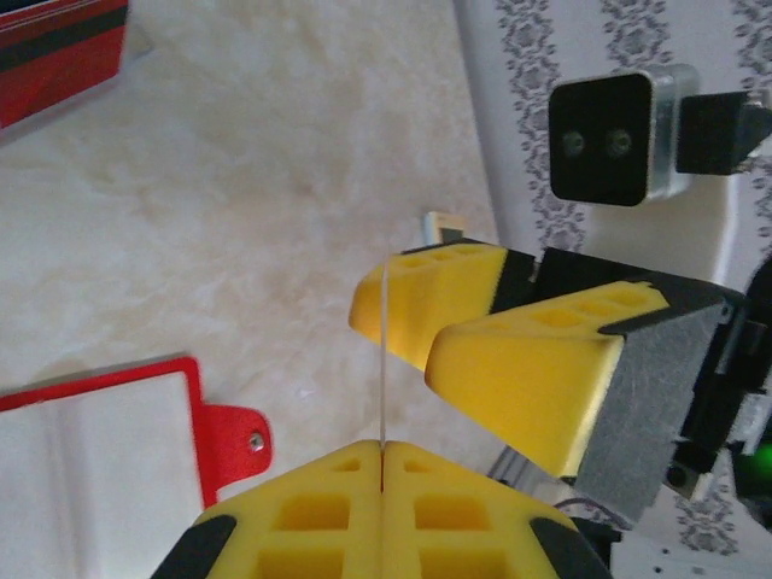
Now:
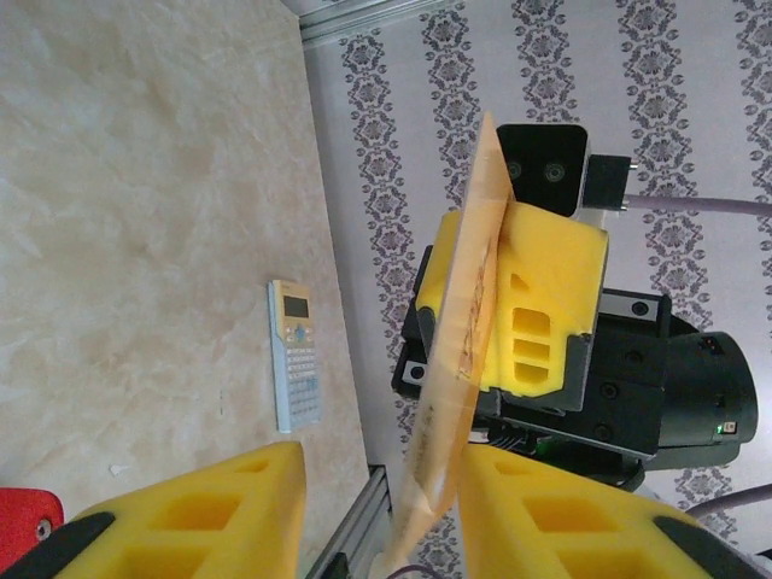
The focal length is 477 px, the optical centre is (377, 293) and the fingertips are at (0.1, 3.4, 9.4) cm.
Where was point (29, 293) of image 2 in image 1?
[221, 237]
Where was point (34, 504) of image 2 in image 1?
[246, 421]
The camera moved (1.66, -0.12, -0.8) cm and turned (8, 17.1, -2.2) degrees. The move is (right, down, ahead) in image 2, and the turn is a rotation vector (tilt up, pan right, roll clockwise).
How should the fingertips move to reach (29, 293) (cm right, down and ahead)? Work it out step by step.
In image 1: (221, 237)
Lens distortion: small, but the point shifts too little to triangulate reliably
Depth ≈ 26.5 cm
Right of the camera ≈ -19.7 cm
Down from the camera ≈ 0.0 cm
From the fingertips = (right, down, depth) - fingertips = (-19.7, 0.0, 26.5) - (0.1, 3.4, 9.4) = (-19.8, -3.4, 17.1) cm
If I closed now, would that point be between the fingertips? no
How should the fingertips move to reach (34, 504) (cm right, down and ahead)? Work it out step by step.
In image 1: (246, 421)
Lens distortion: too large to triangulate
Depth ≈ 23.3 cm
Right of the camera ≈ -17.1 cm
Down from the camera ≈ 10.5 cm
From the fingertips = (right, down, depth) - fingertips = (-17.1, 10.5, 23.3) - (0.1, 3.4, 9.4) = (-17.2, 7.1, 13.9) cm
If I closed now, would that point be between the fingertips? no
